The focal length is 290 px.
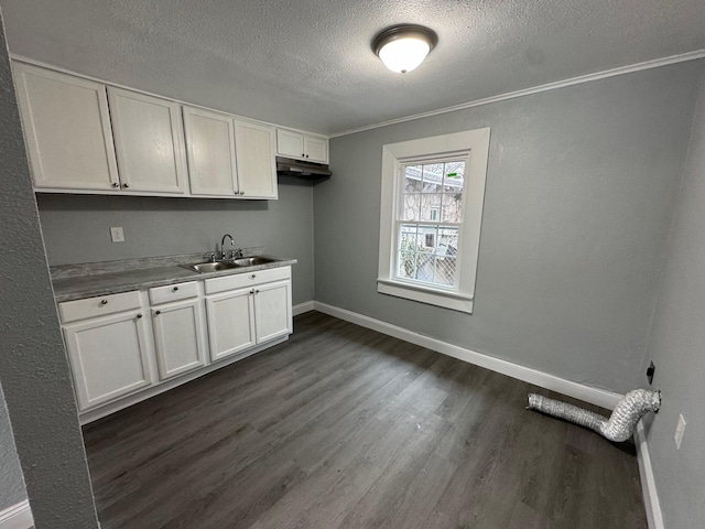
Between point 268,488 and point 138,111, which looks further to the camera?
point 138,111

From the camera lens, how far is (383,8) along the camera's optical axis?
133cm

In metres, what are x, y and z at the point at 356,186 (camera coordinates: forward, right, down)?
(3.38, 0.04, -0.90)

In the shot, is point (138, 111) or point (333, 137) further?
point (333, 137)

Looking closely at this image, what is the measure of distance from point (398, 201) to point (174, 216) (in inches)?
86.7

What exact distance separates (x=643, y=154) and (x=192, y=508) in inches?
128

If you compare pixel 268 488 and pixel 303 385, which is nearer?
pixel 268 488

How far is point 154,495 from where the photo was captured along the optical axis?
57.6 inches

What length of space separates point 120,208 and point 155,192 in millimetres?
383

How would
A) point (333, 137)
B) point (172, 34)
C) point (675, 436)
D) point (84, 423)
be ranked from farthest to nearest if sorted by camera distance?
point (333, 137)
point (84, 423)
point (172, 34)
point (675, 436)

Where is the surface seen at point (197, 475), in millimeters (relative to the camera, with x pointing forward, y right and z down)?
(1575, -841, 1146)

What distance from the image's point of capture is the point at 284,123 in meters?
3.03

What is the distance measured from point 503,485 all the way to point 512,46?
2.39m

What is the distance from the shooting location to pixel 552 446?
1782mm

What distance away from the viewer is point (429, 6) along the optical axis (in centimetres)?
131

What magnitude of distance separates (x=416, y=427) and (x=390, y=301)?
1507mm

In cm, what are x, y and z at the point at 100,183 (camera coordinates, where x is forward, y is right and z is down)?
(204, -177, -57)

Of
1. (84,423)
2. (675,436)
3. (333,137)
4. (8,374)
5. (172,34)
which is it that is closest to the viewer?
(8,374)

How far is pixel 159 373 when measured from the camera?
220cm

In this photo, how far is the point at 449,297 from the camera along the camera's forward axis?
2795 millimetres

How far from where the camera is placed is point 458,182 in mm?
2709

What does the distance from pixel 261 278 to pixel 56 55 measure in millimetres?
1930

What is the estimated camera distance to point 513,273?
2.41 m
